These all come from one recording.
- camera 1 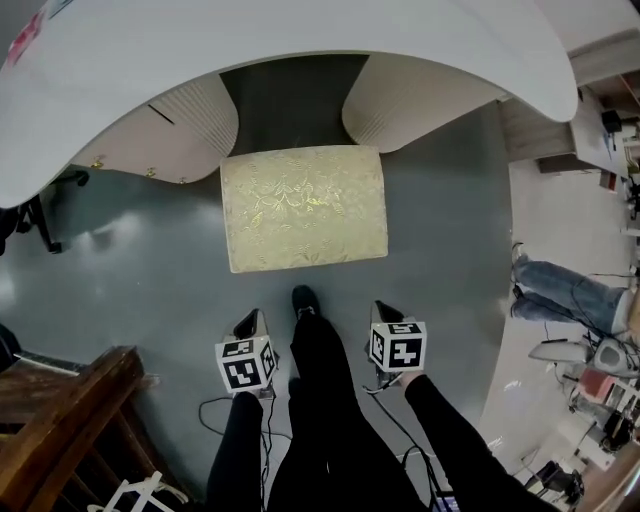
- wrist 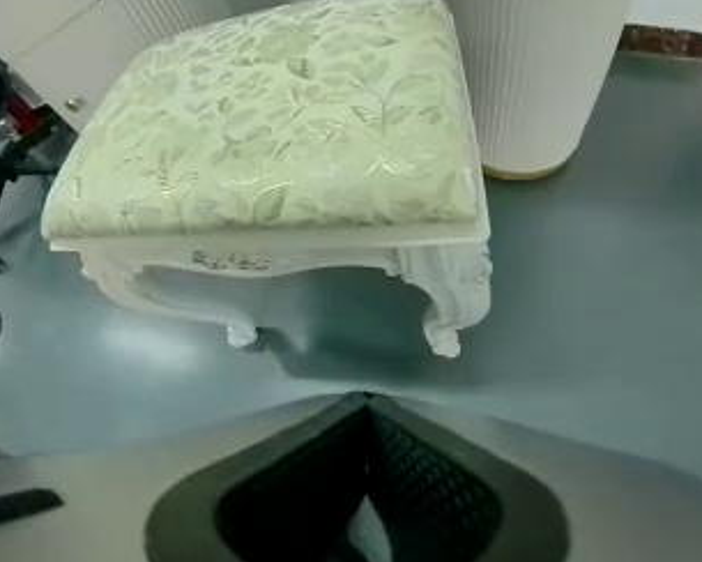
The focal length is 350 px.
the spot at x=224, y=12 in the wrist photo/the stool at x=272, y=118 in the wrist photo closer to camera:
stool at x=272, y=118 in the wrist photo
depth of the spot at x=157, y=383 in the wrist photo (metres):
0.602
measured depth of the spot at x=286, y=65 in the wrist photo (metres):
0.207
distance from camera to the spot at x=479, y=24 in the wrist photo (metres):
0.355
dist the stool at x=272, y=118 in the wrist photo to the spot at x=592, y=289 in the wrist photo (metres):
0.543
